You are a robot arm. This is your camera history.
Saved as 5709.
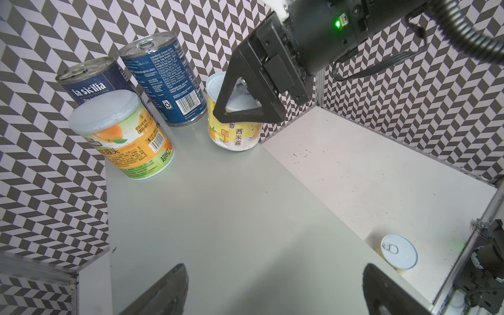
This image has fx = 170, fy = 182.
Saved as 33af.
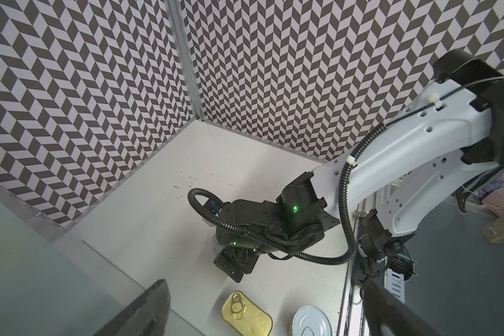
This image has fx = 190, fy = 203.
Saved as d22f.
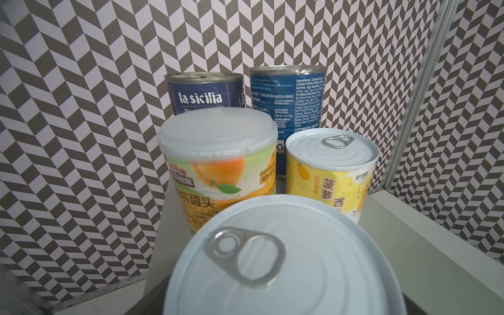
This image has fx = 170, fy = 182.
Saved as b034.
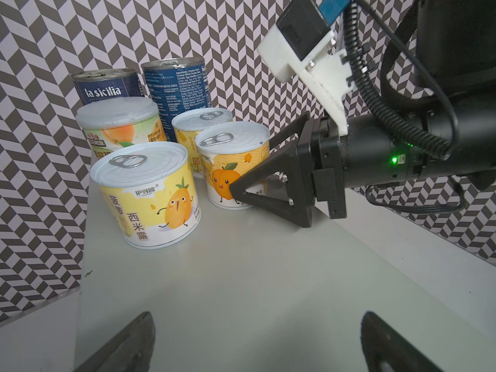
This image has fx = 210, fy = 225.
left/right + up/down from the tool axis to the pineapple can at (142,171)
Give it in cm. 8.7 cm left, 3.5 cm up
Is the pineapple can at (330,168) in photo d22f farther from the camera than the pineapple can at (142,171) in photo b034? No
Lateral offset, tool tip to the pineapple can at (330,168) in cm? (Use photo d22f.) 4.1 cm right
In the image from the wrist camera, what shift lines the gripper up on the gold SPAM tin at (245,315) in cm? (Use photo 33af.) 3.3 cm left, 30.1 cm down
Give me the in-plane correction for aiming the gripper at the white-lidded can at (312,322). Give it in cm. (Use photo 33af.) 9.2 cm right, 30.2 cm down
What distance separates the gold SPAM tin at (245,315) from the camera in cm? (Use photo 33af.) 37.5 cm
